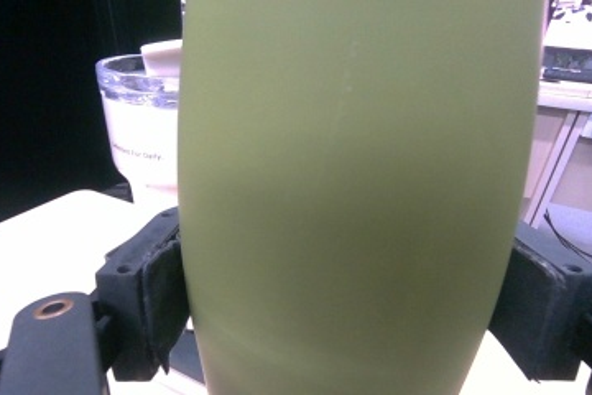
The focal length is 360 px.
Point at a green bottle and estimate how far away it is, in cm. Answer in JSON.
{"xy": [360, 198], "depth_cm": 5.2}
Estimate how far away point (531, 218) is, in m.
1.404
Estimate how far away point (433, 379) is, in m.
0.069
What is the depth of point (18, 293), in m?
0.386
